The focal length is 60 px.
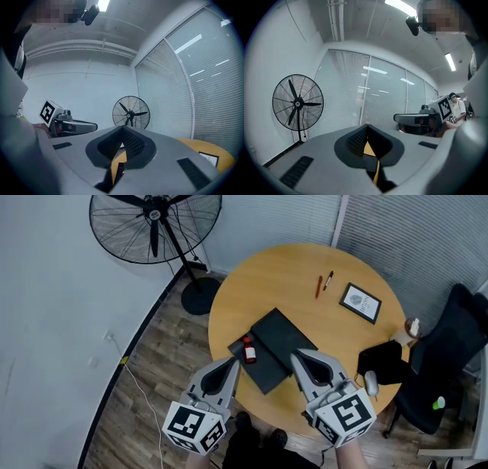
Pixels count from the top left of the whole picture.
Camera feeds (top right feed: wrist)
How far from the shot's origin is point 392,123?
1140 mm

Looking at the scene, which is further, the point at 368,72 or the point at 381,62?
the point at 381,62

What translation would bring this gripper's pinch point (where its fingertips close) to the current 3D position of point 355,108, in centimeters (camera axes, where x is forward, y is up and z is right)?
(92.9, -14.8, -20.7)

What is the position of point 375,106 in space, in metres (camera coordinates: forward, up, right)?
(1.111, -0.184, 0.177)

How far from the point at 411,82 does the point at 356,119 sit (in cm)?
178.0

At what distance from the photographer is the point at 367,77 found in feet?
3.757

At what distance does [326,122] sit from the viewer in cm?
89.4

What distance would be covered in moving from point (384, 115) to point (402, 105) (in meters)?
0.523

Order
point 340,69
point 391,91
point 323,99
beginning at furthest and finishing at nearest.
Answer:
point 391,91, point 340,69, point 323,99

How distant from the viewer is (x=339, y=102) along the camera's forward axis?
991mm

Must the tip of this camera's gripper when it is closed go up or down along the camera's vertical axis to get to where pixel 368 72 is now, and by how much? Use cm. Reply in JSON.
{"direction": "up", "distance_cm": 56.8}

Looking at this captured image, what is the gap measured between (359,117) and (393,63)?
5.135 feet

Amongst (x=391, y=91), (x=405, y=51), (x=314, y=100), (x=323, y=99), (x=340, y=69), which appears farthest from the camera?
(x=405, y=51)

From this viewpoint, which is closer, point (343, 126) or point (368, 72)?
point (343, 126)

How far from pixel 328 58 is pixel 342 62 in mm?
371

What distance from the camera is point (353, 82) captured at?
1.086 m

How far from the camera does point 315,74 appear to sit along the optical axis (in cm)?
91.5

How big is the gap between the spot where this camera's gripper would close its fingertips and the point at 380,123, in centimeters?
112.5

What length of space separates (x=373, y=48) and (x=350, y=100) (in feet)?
4.969

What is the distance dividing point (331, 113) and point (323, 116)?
170 mm

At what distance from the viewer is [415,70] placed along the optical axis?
4.999 ft

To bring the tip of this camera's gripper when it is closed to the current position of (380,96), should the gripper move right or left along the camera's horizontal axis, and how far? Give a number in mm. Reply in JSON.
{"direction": "right", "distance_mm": 269}

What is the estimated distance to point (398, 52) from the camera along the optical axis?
147.7 cm

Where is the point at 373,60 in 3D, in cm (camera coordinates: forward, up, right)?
(123.6, 87.1, 16.1)

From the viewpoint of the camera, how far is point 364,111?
1.057 metres

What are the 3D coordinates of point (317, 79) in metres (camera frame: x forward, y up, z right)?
(0.945, 0.365, -1.004)
